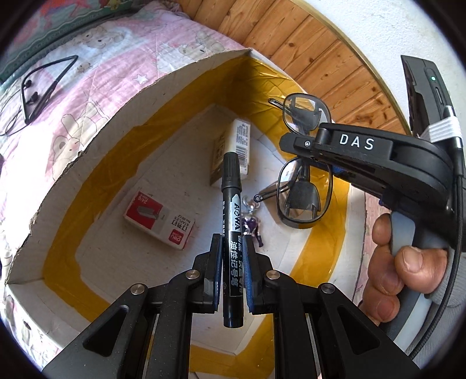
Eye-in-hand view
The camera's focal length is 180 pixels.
How wide is the marker at (232, 250), for grasping purposes? Answer in cm.
=> About 1.2 cm.
Which has the larger distance to the camera, the box at (170, 225) or the marker at (232, 250)?
=> The box.
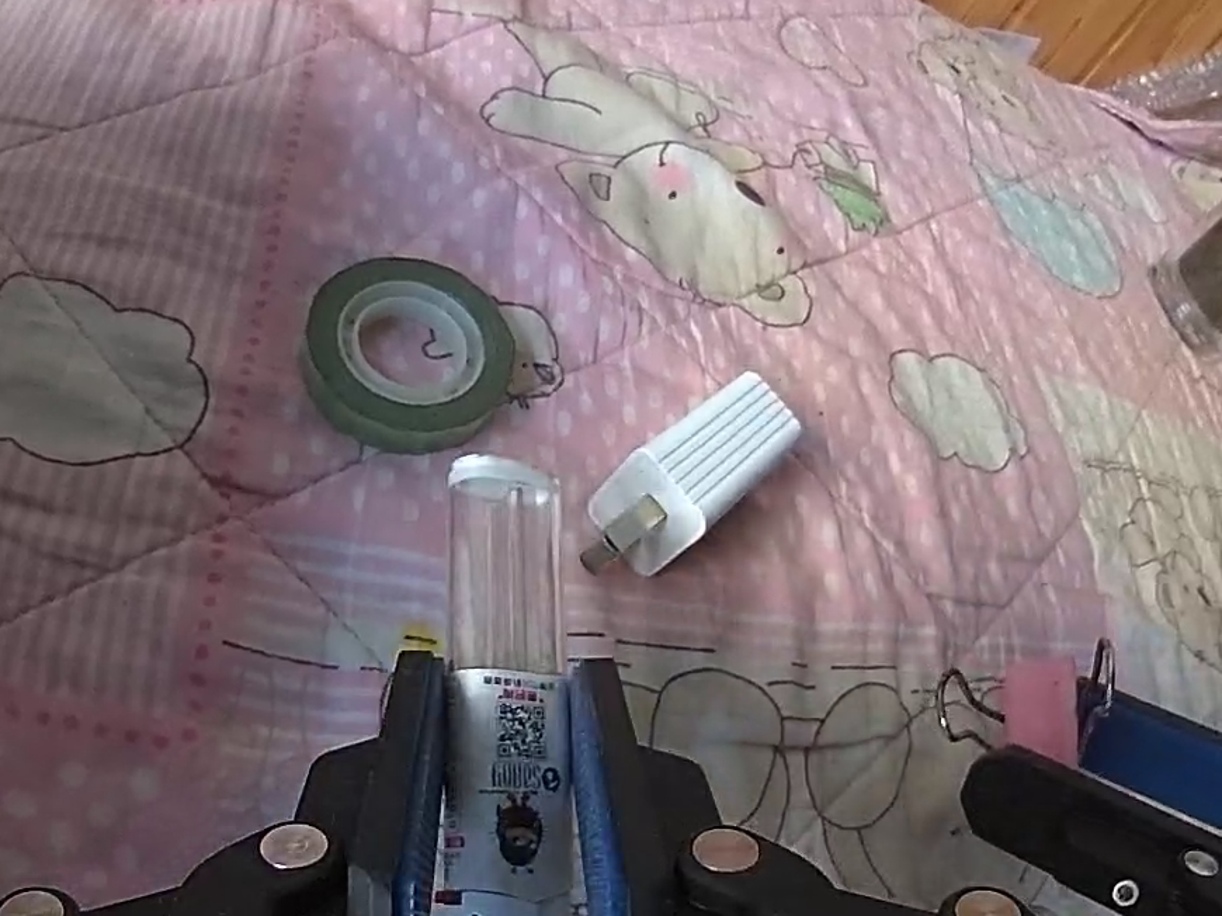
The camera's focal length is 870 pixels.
How wide is the green tape roll at (398, 417), for grasping purposes? Answer in cm.
=> About 4.7 cm.
